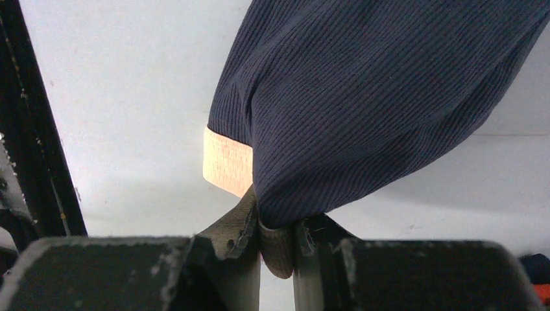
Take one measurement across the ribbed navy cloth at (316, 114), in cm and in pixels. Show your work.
Real span ≈ 12.9 cm
Endpoints: (210, 114), (489, 114)
Apparent span = 489 - 210 = 279 px
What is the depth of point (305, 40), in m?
0.11
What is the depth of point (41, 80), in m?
0.16
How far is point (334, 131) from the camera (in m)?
0.10
